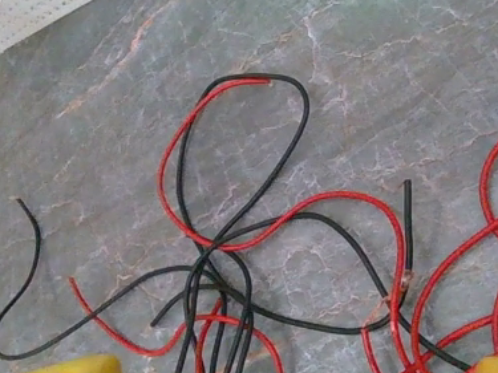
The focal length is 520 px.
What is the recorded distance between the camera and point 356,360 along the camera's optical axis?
0.246 meters

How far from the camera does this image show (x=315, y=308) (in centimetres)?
26.6

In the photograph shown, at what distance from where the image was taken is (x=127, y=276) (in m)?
0.354

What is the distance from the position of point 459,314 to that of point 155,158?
0.225m

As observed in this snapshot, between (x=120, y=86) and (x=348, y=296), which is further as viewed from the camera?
(x=120, y=86)

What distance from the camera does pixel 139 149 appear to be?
1.237 feet

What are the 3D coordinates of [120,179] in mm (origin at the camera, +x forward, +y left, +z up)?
(382, 91, 5)

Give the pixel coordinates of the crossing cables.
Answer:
[400, 271]

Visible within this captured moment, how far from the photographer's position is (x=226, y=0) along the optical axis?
0.360 meters

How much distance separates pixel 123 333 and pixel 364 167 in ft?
0.633

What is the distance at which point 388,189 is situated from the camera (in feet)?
0.842

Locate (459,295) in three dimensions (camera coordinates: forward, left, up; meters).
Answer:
(0.224, -0.094, -0.049)

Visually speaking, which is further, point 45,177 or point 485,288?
point 45,177

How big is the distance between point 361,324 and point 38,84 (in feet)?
1.218

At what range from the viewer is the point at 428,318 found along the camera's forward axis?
23.0 cm

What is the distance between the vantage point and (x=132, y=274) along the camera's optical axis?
352 millimetres

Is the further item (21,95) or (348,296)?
(21,95)

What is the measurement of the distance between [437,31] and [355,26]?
0.050 metres
